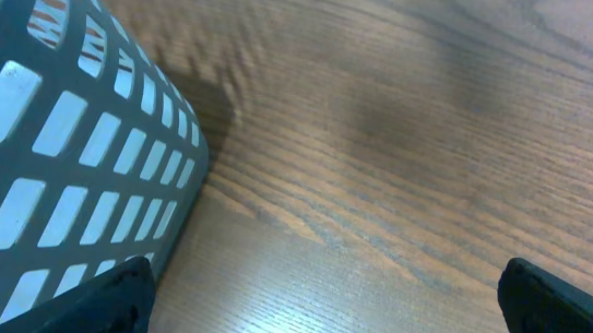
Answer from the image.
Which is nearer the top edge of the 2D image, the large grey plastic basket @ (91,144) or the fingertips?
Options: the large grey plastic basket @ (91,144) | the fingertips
the large grey plastic basket @ (91,144)
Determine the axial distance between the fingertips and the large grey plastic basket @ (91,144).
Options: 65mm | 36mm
65mm
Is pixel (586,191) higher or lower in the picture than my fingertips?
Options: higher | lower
higher
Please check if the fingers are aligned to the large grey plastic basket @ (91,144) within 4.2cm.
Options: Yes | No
No
